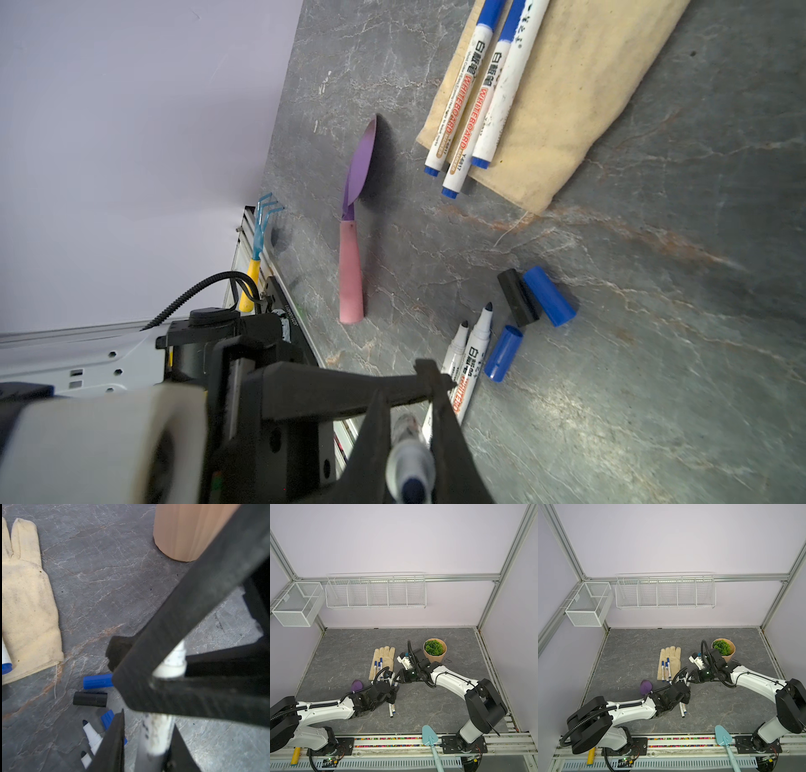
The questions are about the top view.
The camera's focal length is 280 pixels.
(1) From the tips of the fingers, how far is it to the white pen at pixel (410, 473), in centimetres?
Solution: 3.3 centimetres.
